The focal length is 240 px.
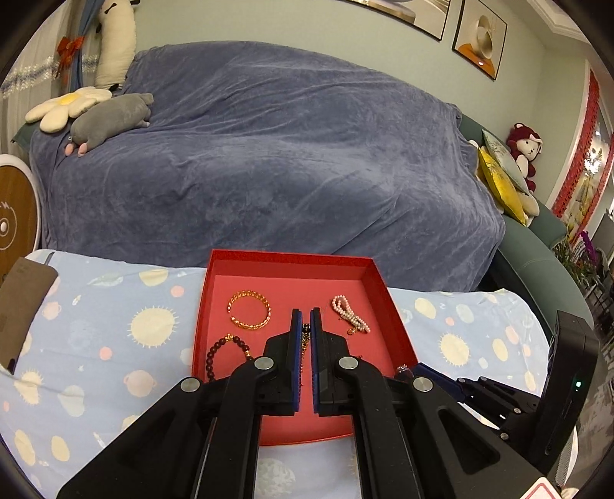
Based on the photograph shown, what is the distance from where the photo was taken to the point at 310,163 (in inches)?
29.36

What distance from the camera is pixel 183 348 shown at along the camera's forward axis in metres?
0.238

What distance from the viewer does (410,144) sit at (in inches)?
40.83

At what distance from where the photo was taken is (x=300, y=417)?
0.699 ft

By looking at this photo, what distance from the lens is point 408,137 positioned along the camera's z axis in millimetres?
1046

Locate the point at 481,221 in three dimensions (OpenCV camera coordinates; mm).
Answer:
(800, -168, 878)

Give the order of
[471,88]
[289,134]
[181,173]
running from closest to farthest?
[181,173], [289,134], [471,88]

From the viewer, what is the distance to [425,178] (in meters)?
0.922

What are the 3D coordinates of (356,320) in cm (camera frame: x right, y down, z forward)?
(6.6, 8.5, 31.4)

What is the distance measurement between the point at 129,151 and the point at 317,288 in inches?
31.65

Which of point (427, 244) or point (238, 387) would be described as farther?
point (427, 244)

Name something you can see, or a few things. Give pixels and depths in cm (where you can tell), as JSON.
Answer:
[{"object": "pearl strand", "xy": [350, 314]}, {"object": "gold bead chain", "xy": [306, 334]}, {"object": "gold bracelet", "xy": [249, 310]}, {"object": "dark bead bracelet", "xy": [226, 355]}, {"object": "blue-grey blanket", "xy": [268, 153], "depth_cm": 73.8}, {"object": "red tray", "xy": [291, 257], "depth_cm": 33.6}]

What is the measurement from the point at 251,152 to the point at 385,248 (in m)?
0.573

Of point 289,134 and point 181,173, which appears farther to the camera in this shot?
point 289,134

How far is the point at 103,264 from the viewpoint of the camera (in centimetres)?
28.2

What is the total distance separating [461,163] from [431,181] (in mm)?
437

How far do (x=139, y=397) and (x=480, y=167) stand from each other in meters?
1.723

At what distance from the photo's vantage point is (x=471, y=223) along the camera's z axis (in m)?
0.858
